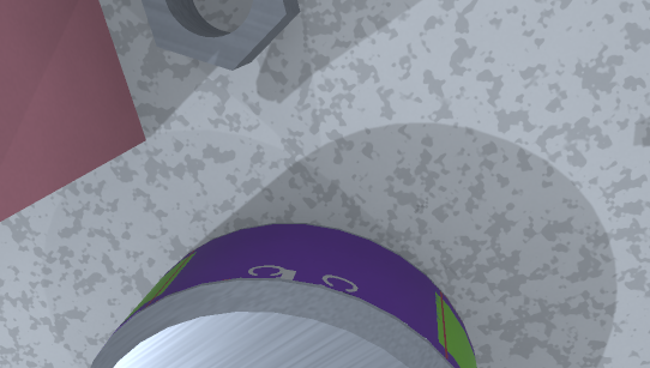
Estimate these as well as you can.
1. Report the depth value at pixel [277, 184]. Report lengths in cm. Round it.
Estimated at 13 cm.
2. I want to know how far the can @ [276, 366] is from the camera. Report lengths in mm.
Around 103 mm.
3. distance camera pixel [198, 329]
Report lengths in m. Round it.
It's about 0.10 m away.
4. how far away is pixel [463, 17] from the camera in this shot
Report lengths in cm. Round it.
11 cm or so.
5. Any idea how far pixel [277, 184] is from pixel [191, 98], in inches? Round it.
I get 1 in.
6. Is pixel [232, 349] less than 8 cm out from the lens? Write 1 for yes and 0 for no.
0
